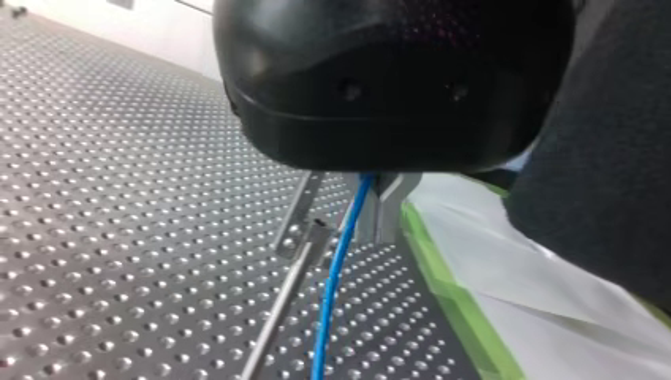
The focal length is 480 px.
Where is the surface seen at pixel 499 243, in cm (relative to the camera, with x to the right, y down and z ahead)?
(23.0, 5.5, 69.9)

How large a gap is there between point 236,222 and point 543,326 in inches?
12.96

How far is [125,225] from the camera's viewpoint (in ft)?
1.164

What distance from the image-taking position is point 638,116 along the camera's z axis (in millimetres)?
741

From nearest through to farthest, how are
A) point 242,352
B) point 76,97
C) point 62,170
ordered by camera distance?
point 242,352
point 62,170
point 76,97

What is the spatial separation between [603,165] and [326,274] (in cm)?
57.2

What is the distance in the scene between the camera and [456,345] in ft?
1.300

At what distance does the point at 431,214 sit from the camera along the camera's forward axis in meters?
0.660

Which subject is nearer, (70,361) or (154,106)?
(70,361)

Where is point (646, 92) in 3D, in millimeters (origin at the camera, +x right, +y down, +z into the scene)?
(468, -172, 739)

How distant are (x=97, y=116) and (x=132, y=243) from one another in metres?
0.218

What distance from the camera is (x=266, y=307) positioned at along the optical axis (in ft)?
1.109

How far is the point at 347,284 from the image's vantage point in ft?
1.351

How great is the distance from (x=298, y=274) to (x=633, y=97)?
743 millimetres

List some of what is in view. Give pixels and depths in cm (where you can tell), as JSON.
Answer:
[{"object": "blue cable", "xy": [336, 277]}, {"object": "thin upright post", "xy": [279, 309], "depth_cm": 22.7}]

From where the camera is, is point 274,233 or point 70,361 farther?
point 274,233

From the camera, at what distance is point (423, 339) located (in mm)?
385

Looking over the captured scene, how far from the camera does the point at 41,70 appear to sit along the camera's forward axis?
1.761 ft
